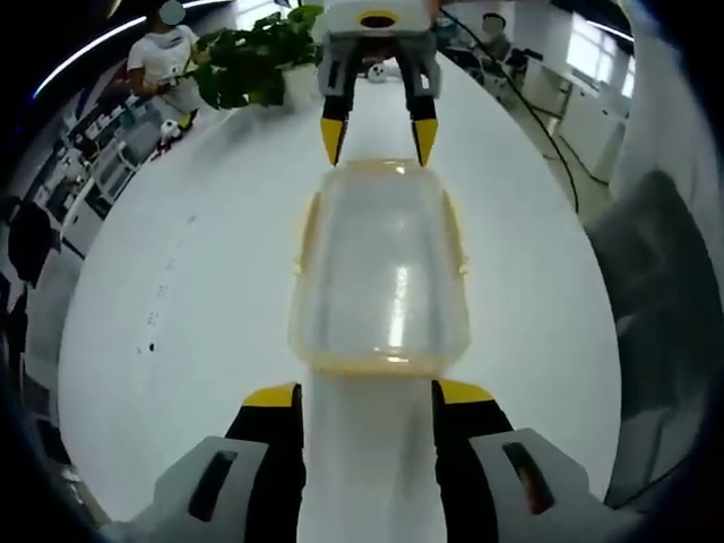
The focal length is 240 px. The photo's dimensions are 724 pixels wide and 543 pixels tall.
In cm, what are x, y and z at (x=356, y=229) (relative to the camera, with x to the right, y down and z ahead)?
(-1.2, -4.8, 26.2)

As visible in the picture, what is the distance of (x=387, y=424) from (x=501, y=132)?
513 mm

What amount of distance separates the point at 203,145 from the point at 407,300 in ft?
2.060

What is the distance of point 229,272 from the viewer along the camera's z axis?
248mm

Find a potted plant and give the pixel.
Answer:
[263,57]

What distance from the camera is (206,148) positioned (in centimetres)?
43.0

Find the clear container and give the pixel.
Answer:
(380, 268)

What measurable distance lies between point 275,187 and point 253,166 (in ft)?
0.303

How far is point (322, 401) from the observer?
179mm

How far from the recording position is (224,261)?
0.837 ft

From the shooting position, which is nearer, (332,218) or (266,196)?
(332,218)

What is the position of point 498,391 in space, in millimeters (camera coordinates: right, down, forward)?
(114, 105, 169)

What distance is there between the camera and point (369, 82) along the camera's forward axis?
536mm

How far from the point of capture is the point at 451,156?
1.053 ft

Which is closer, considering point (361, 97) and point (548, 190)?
point (548, 190)

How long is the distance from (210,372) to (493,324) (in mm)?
283

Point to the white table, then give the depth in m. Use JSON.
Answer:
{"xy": [203, 282], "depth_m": 0.244}

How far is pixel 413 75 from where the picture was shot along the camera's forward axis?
15.1 centimetres

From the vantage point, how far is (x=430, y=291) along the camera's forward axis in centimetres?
22.1

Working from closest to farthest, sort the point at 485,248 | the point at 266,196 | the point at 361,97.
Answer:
the point at 485,248, the point at 266,196, the point at 361,97
